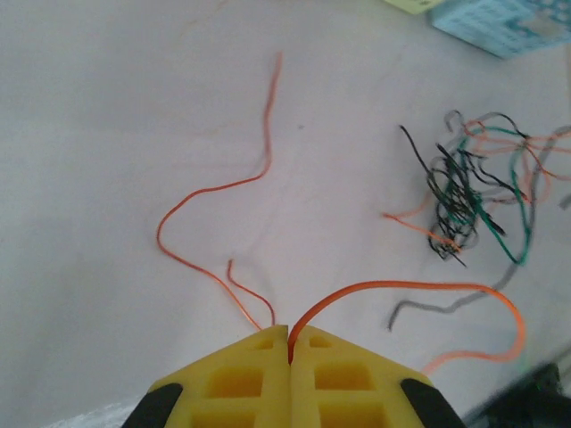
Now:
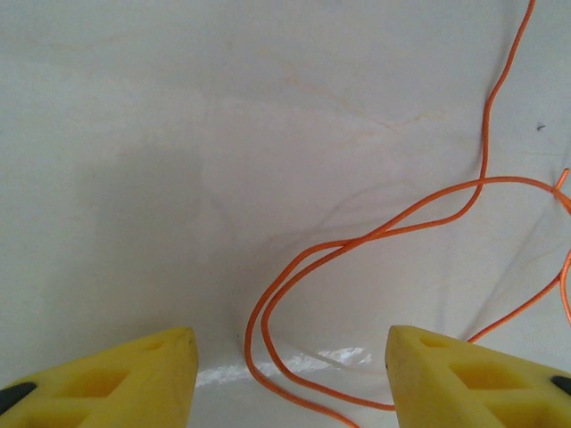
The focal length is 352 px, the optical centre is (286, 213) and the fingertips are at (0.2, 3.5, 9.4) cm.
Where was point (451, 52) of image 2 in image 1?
[239, 91]
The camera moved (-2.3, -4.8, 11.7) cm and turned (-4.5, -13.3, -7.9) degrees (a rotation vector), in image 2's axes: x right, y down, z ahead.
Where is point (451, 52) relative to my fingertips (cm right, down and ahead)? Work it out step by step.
Match in image 1: (239, 91)
Lens distortion: small
With the camera's turn undone = (239, 91) rotated by (4.5, 13.3, 7.9) degrees = (340, 59)
Shift in x = 340 - 451 = -111 px
Pixels from centre = 340 - 286 = 54 px
Depth = (focal length · move right - pixels from centre · move ahead) / shift = (352 · (-2.3) - 54 · 11.7) / (-111) = (-809.6 - 631.8) / (-111) = -1441.4 / (-111) = 13.0 cm
Right of the camera = (x - centre x) · depth / focal length = (451 - 286) · 13.0 / 352 = 6.1 cm
Down from the camera = (y - centre y) · depth / focal length = (52 - 213) · 13.0 / 352 = -5.9 cm
Offset = (right, down, depth) - fingertips = (6.1, -5.9, 13.0) - (0.2, 3.5, 9.4) = (5.9, -9.4, 3.6) cm
Between the fingers? no
